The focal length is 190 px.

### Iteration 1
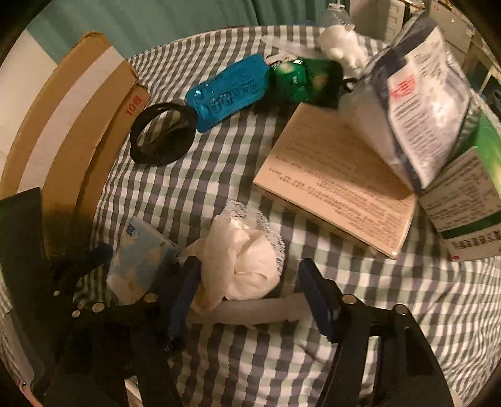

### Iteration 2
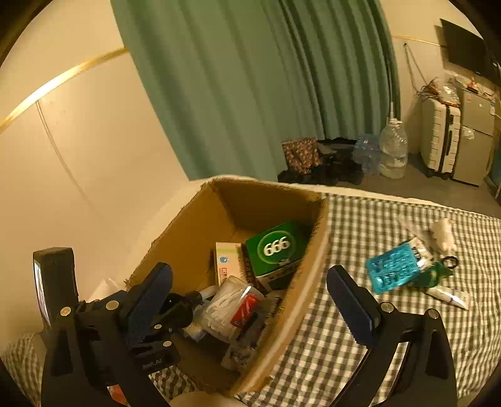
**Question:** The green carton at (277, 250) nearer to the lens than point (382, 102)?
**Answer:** yes

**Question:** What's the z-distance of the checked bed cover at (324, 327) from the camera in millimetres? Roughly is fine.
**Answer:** approximately 236 millimetres

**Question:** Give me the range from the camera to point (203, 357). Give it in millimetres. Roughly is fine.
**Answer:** approximately 238 millimetres

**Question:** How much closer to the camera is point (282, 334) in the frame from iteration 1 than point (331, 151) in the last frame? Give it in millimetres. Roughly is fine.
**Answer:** 1406 millimetres

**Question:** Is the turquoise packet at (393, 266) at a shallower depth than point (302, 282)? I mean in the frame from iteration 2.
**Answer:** no

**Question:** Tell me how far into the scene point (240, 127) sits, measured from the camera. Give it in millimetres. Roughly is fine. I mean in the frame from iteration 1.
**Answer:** approximately 156 millimetres

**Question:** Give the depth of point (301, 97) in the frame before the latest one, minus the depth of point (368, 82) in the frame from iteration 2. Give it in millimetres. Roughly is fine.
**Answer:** -1047 millimetres

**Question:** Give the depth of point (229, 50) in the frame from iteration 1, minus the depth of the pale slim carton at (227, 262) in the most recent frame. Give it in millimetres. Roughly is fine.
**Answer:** -124 millimetres

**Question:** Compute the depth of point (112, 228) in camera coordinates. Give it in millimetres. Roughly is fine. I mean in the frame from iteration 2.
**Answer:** approximately 427 millimetres

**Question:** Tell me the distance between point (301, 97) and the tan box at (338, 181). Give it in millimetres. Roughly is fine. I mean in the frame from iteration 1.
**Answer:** approximately 70 millimetres

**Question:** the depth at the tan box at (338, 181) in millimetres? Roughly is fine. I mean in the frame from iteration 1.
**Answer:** approximately 101 millimetres

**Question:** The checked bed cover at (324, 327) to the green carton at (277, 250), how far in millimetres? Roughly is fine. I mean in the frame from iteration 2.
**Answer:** approximately 145 millimetres

